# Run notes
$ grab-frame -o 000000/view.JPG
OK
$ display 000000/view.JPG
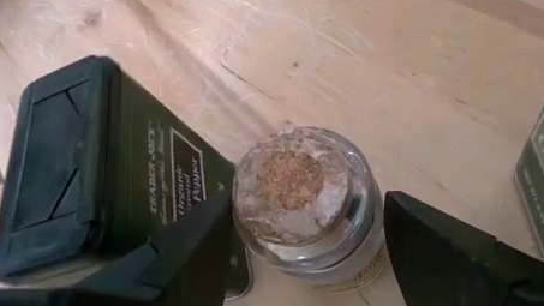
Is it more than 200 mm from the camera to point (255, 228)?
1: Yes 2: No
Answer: 2: No
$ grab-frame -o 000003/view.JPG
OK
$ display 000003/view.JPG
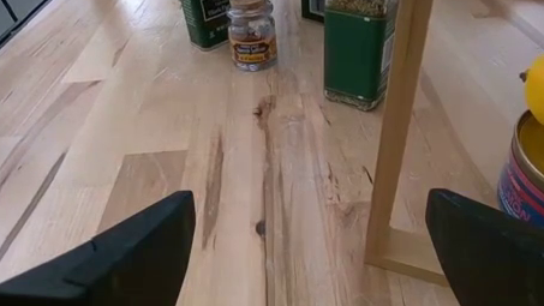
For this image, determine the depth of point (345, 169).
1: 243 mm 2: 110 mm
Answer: 1: 243 mm
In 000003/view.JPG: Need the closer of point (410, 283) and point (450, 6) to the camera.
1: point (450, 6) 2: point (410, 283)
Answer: 2: point (410, 283)
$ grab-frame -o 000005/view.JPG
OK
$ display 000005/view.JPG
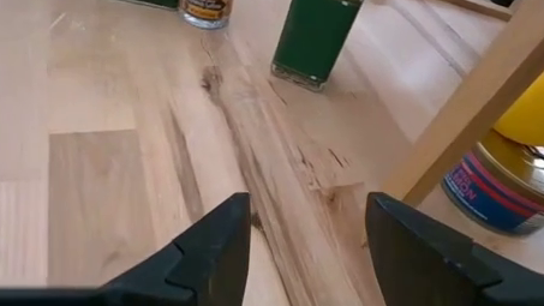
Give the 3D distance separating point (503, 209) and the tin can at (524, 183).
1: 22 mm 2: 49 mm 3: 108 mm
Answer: 1: 22 mm
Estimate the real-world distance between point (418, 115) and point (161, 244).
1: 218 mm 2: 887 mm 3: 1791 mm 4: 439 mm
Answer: 1: 218 mm
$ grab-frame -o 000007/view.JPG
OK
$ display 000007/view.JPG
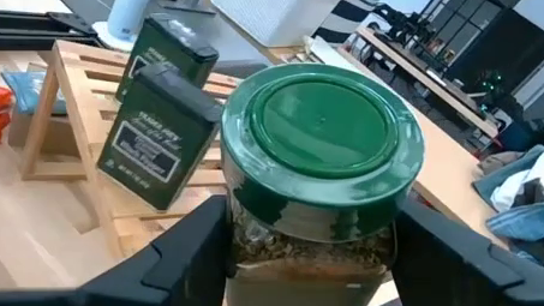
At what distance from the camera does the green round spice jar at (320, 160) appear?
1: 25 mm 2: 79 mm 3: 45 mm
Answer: 2: 79 mm
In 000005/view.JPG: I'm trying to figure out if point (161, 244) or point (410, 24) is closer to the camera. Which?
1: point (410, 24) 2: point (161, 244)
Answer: 2: point (161, 244)
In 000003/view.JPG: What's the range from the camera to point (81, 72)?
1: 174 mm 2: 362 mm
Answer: 2: 362 mm
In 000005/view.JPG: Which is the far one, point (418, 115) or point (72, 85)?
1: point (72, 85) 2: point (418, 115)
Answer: 2: point (418, 115)
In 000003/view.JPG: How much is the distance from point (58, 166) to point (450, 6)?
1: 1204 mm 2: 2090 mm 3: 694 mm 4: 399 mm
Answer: 4: 399 mm
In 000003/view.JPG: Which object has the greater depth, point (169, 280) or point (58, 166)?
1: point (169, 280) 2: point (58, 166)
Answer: 2: point (58, 166)
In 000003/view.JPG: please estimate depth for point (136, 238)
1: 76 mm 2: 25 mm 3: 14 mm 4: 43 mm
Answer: 1: 76 mm
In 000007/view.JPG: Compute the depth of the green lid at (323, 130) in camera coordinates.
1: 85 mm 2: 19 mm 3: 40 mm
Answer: 1: 85 mm
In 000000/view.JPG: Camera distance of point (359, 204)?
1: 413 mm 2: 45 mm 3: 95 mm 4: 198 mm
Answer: 3: 95 mm
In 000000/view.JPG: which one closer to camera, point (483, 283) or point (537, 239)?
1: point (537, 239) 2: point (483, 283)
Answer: 2: point (483, 283)
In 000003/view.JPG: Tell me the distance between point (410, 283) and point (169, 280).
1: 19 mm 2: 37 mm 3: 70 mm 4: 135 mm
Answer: 4: 135 mm
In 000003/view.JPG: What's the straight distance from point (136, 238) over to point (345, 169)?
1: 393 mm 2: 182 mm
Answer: 2: 182 mm
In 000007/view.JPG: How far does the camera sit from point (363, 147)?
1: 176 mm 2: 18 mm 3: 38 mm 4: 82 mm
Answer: 4: 82 mm
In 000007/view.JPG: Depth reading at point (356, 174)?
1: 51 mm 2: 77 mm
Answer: 2: 77 mm
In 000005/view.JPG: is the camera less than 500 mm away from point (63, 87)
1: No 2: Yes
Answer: 2: Yes
